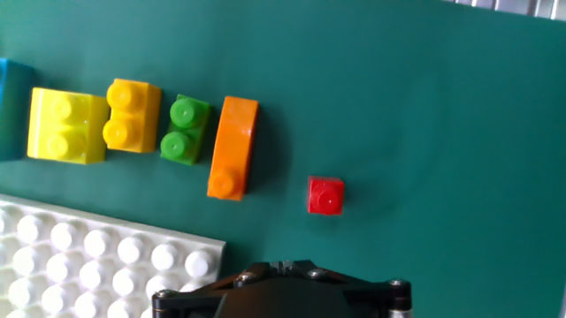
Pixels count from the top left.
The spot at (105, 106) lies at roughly 39.1 centimeters from the camera.
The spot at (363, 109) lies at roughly 40.0 centimeters from the camera.
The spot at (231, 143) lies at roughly 36.7 centimeters from the camera.
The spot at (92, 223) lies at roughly 38.3 centimeters from the camera.
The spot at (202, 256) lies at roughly 36.9 centimeters from the camera.
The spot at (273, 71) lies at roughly 39.8 centimeters from the camera.
